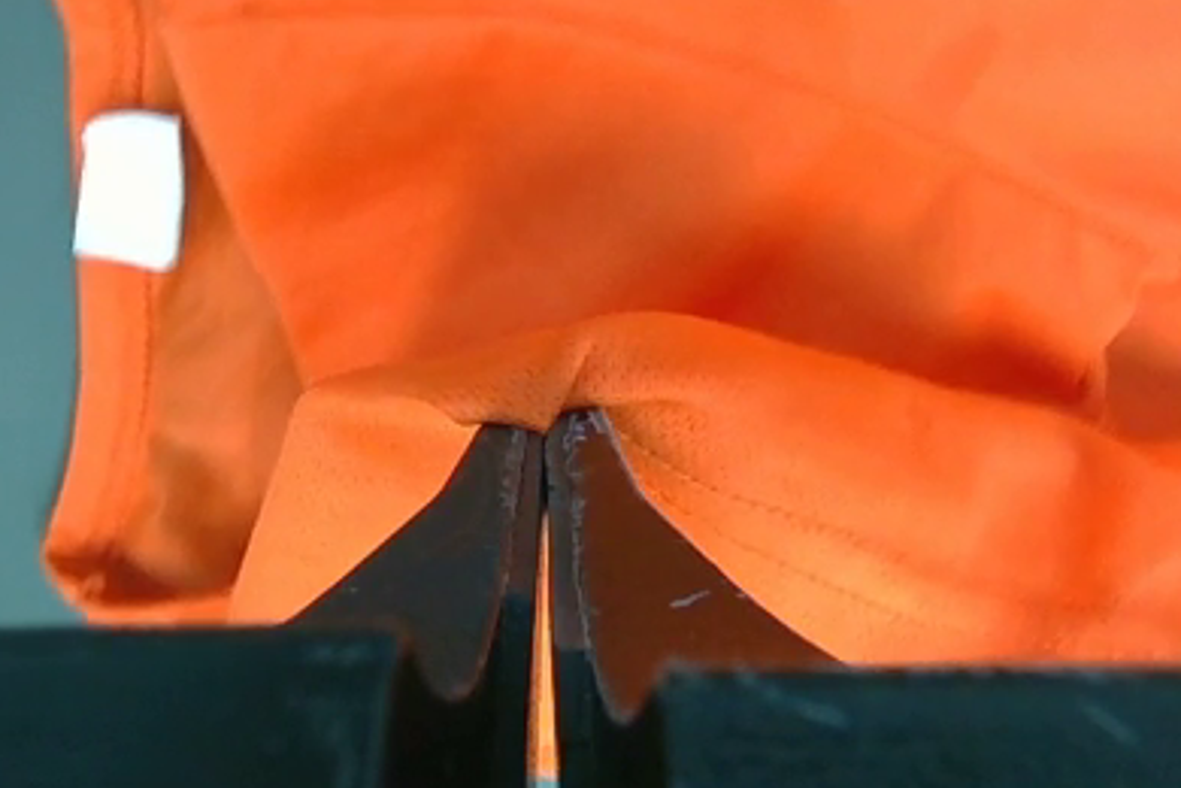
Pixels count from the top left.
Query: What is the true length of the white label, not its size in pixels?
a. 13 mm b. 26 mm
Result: b
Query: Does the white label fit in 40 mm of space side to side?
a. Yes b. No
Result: a
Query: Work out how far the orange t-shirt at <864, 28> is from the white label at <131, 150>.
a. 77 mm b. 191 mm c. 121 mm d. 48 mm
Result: c
